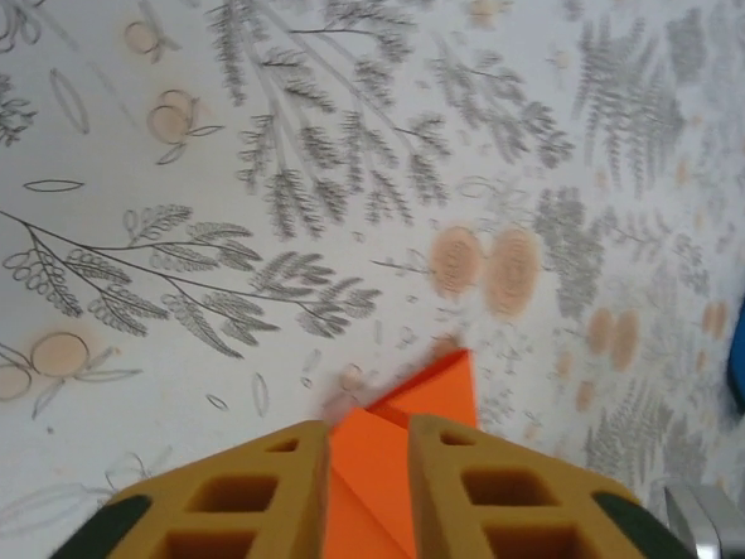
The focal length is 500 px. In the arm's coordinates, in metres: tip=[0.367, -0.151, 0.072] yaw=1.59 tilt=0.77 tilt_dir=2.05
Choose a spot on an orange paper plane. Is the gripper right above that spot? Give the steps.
Orange paper plane: at (362, 521)
Going straight down, the gripper lands at: (225, 361)
Offset right in the picture ≈ 0.044 m
Offset up in the picture ≈ -0.067 m
Picture right, in the arm's axes = (cos(yaw), sin(yaw)) = (cos(1.59), sin(1.59)) = (-0.019, 1.000)
Picture up, in the arm's axes = (-sin(yaw), cos(yaw)) = (-1.000, -0.019)
Move = offset right · picture right + offset up · picture up = 0.044 · (-0.019, 1.000) + (-0.067) · (-1.000, -0.019) = (0.066, 0.045) m
Target = tip + move = (0.367, -0.151) + (0.066, 0.045) = (0.433, -0.106) m
Length of the move = √(0.066² + 0.045²) = 0.080 m
Lined up (within 0.02 m)? 0.080 ≥ 0.02, so no
